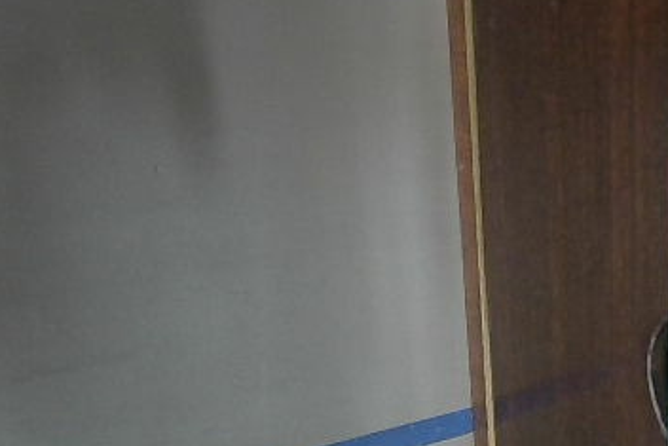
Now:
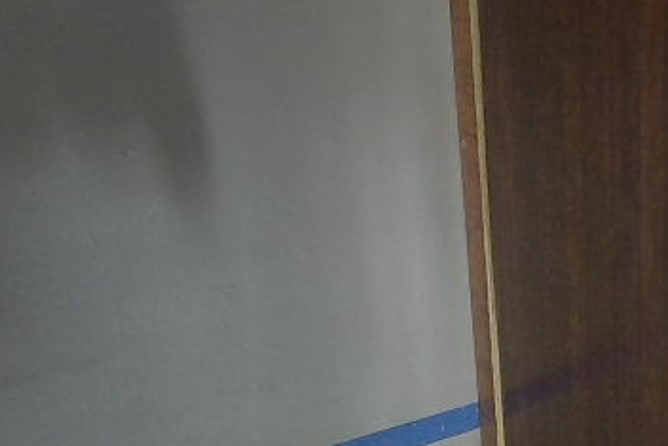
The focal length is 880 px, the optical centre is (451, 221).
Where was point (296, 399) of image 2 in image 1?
[303, 398]
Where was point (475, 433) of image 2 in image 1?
[468, 437]
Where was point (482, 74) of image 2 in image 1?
[477, 105]
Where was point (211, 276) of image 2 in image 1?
[229, 282]
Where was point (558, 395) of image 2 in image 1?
[542, 398]
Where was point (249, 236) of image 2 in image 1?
[264, 246]
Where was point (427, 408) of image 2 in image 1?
[424, 412]
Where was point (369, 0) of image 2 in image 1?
[376, 37]
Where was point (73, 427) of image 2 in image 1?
[100, 416]
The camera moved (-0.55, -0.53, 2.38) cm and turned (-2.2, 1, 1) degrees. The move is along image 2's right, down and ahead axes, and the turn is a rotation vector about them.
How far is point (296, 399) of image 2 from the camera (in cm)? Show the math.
Match in image 1: (303, 398)
Lens distortion: small
Without the rotation = (303, 398) rotated by (2.2, -1, -1) degrees = (291, 366)
Shift in y = 366 - 399 = -33 px
Pixels from centre = 366 - 221 = 145 px
Depth = (focal length * move down - pixels from centre * move ahead) / shift = (880 * (-0.53) - 145 * 2.38) / (-33) = (-466.4 - 345.1) / (-33) = -811.5 / (-33) = 24.6 cm
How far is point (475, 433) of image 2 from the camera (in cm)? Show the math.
Match in image 1: (468, 437)
Lens distortion: small
Without the rotation = (468, 437) rotated by (2.2, -1, -1) degrees = (456, 401)
Shift in y = 401 - 433 = -32 px
Pixels from centre = 401 - 221 = 180 px
Depth = (focal length * move down - pixels from centre * move ahead) / shift = (880 * (-0.53) - 180 * 2.38) / (-32) = (-466.4 - 428.4) / (-32) = -894.8 / (-32) = 28.0 cm
